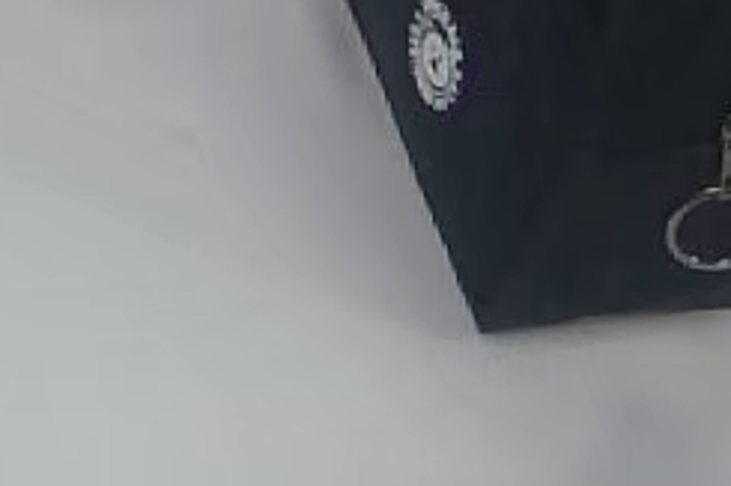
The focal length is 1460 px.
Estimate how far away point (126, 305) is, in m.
0.42
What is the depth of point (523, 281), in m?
0.40
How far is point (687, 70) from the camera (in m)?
0.36
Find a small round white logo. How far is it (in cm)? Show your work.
Pixel: (434, 31)
Edge pixels: (437, 1), (437, 108)
Span in the image = 108 - 1 = 107 px
Real span: about 3.0 cm
Distance = focal length * real span / span in the image = 1460 * 3.0 / 107 = 40.9 cm
